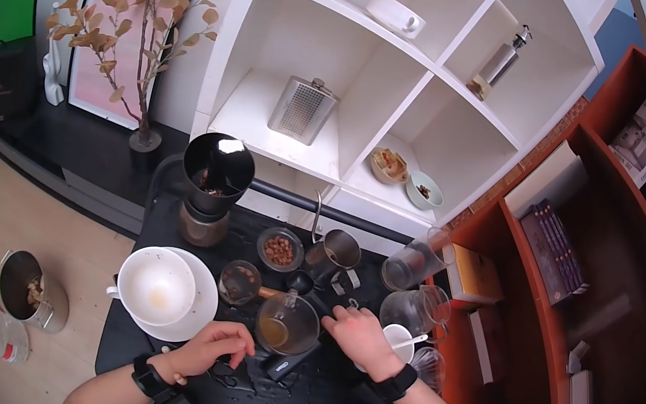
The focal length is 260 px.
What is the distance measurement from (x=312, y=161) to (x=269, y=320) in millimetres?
400

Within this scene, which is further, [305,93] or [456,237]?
[456,237]

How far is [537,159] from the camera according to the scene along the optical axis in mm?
522

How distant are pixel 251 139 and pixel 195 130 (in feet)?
0.449

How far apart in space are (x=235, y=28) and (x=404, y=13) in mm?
297

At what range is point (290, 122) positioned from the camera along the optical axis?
62.0 cm

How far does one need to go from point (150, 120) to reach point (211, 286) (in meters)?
0.899

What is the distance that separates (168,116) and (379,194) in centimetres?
89.1

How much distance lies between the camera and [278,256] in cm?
44.5

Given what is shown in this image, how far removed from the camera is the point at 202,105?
485 millimetres

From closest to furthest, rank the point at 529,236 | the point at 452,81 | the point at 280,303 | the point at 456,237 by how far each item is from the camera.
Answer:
1. the point at 280,303
2. the point at 452,81
3. the point at 529,236
4. the point at 456,237

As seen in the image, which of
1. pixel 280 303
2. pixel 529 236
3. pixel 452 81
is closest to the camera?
pixel 280 303

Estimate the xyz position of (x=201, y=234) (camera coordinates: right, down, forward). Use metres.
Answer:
(-0.191, 0.053, 0.378)

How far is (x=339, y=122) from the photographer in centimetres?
83.8

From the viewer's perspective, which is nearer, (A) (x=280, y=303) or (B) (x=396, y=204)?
(A) (x=280, y=303)

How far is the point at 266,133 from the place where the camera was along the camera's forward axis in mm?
624

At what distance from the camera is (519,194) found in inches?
21.51

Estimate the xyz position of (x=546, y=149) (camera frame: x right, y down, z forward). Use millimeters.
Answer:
(609, -135, 505)

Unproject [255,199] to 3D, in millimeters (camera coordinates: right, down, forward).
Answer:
(-256, -7, 976)

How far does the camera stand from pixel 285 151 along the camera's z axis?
1.990 feet

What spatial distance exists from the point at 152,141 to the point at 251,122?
1.313 feet

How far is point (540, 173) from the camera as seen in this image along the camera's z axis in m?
0.500
